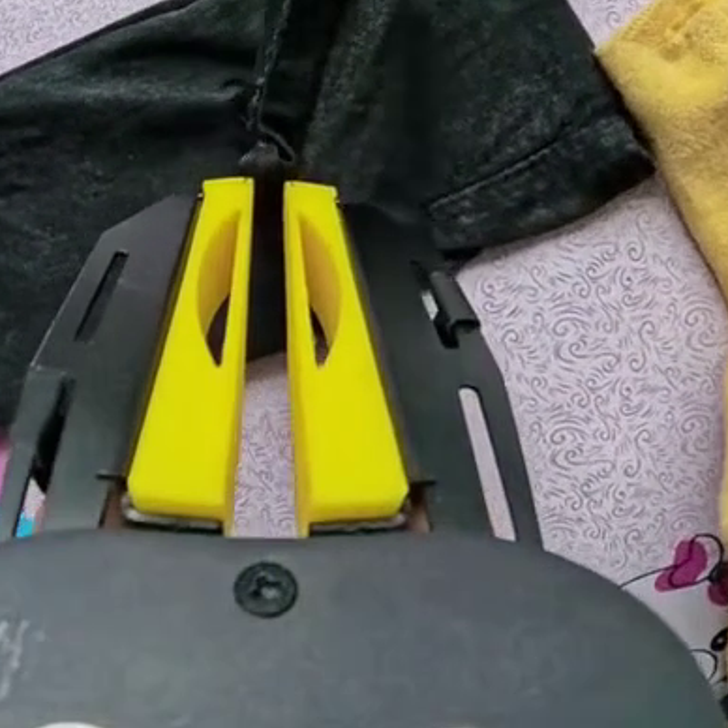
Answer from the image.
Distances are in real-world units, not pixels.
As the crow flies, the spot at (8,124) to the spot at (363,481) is 25.9 cm.
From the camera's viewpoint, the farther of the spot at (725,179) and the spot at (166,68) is the spot at (166,68).
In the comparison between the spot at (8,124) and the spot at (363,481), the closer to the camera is the spot at (363,481).
